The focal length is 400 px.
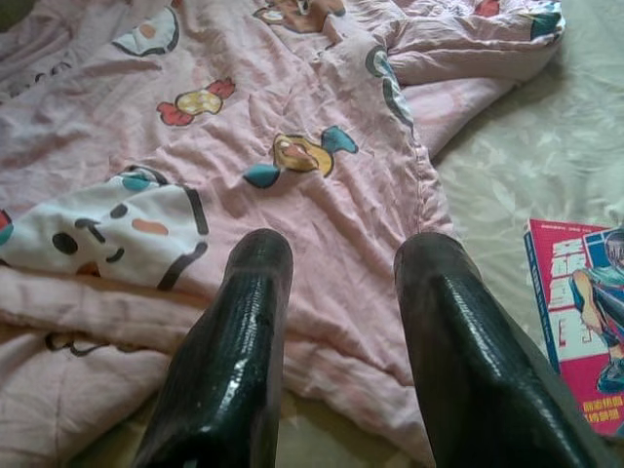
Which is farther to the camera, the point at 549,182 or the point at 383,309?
the point at 549,182

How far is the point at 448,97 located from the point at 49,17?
53.5 cm

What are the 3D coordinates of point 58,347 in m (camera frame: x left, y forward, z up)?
(0.163, 0.245, -0.073)

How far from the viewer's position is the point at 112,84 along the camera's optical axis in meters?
0.446

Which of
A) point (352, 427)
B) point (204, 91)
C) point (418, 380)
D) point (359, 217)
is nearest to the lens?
point (418, 380)

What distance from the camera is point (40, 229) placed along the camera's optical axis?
0.914ft

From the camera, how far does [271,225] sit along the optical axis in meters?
0.305

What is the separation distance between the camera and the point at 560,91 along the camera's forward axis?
0.458m

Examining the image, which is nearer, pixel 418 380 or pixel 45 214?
pixel 418 380

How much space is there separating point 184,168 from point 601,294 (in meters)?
0.345

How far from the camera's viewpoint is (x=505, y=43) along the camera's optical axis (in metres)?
0.432

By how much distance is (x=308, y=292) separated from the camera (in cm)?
27.0

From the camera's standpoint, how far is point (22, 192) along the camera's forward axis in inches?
13.60

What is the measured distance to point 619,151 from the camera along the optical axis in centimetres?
39.0

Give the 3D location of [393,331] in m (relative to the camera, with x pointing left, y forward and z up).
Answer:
(-0.052, 0.262, -0.066)

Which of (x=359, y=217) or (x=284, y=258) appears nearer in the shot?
(x=284, y=258)

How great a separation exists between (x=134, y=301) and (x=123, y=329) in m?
0.018

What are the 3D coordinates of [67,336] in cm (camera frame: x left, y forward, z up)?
(16.1, 25.0, -6.7)

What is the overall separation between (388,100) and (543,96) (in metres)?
0.222

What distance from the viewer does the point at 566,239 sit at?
12.53 inches

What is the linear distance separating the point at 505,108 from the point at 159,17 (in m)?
0.468

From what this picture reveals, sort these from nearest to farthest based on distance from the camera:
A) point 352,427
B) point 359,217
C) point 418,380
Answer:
point 418,380 → point 352,427 → point 359,217

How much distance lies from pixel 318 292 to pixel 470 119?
27.5 cm
